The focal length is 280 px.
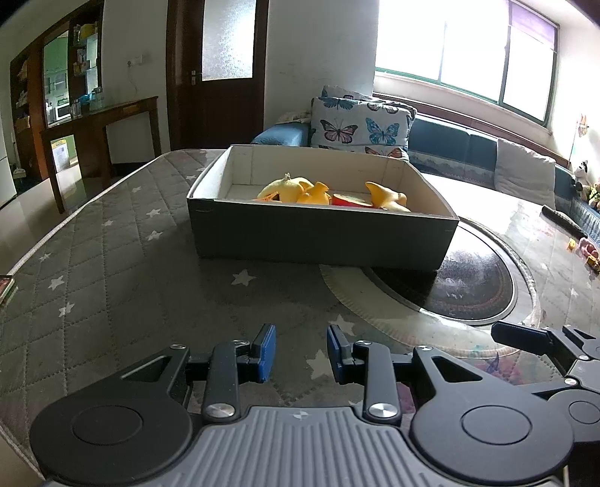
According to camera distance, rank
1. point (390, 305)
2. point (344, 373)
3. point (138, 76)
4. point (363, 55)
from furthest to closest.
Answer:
point (138, 76), point (363, 55), point (390, 305), point (344, 373)

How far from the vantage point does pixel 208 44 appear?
5.810ft

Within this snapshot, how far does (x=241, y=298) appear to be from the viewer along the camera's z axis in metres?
0.25

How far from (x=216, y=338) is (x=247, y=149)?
0.955 feet

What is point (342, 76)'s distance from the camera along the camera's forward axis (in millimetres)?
1607

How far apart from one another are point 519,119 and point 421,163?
147.3 cm

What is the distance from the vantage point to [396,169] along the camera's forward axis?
40.6 cm

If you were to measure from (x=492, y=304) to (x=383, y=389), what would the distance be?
271 millimetres

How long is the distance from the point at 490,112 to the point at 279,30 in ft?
6.46

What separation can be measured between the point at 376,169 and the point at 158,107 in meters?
2.31

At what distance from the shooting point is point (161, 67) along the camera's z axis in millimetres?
1643

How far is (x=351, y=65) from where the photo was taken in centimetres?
155.2

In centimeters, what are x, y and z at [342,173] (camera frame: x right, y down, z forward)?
(6.2, -14.0, 41.5)

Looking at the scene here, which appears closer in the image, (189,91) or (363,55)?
(363,55)

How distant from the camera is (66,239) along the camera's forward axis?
0.30 metres

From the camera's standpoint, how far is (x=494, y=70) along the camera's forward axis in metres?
1.72

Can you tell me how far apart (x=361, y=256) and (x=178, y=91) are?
2372mm

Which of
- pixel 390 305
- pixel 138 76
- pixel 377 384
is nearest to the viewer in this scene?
pixel 377 384

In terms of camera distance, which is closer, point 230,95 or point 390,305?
point 390,305

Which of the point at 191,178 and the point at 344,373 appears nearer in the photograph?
the point at 344,373

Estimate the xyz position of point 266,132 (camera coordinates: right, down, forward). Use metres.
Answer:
(-0.188, -0.679, 1.325)

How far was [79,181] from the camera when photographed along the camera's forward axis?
2.33m

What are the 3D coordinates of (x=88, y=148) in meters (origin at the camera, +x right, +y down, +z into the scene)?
(-2.168, -1.167, 2.027)
